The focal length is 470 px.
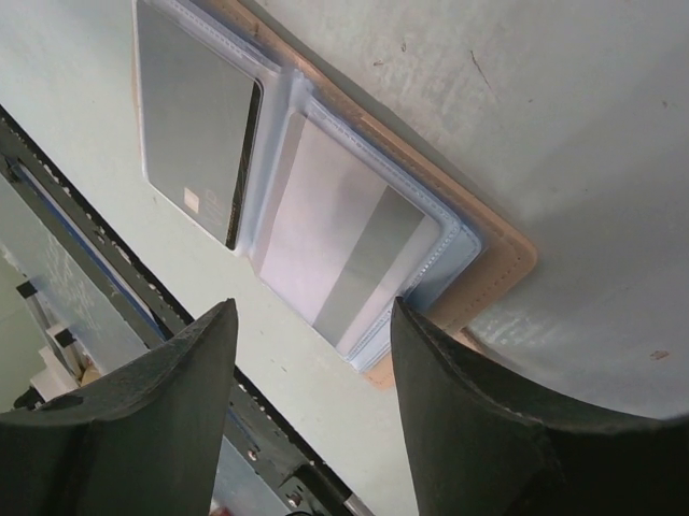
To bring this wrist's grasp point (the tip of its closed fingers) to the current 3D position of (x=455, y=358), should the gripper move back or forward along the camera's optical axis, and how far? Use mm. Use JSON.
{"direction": "back", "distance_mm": 52}

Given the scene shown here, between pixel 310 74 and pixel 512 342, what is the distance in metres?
0.10

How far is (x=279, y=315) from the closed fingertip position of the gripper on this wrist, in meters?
0.08

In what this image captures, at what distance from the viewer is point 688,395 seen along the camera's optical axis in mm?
110

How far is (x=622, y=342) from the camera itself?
11.4cm

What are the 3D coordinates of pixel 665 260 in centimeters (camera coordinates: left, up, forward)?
(-6.6, -0.1, 9.8)

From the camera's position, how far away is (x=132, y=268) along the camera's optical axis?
1.124 feet

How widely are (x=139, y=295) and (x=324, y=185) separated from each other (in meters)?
0.28

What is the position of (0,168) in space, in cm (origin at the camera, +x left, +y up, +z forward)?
(35.9, 9.4, 46.0)

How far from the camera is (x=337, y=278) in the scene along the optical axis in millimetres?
161

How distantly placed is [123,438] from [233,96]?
0.363ft

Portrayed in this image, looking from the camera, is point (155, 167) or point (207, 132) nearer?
point (207, 132)

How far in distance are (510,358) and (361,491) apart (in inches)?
6.93

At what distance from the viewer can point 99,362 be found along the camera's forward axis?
0.71m

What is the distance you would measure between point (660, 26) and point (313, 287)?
12.4 cm

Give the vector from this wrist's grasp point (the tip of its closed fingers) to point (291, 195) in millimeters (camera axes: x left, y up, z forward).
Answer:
(8, 38, 3)

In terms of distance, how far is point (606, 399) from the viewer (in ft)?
0.41

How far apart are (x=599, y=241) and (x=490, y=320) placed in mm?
42

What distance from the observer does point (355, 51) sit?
11.9 centimetres

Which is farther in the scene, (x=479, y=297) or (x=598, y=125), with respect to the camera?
(x=479, y=297)

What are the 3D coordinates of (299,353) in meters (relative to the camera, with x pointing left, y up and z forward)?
(0.023, -0.048, 0.232)

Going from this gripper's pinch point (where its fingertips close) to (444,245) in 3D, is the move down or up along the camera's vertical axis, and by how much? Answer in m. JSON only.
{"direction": "up", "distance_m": 0.020}

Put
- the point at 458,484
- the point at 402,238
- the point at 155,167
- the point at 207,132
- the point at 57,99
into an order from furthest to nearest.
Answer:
the point at 57,99
the point at 155,167
the point at 207,132
the point at 402,238
the point at 458,484

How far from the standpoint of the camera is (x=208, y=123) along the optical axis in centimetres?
15.7

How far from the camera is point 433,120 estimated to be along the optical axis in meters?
0.12

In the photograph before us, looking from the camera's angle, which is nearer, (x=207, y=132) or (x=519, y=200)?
(x=519, y=200)

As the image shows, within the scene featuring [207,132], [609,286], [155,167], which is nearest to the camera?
[609,286]
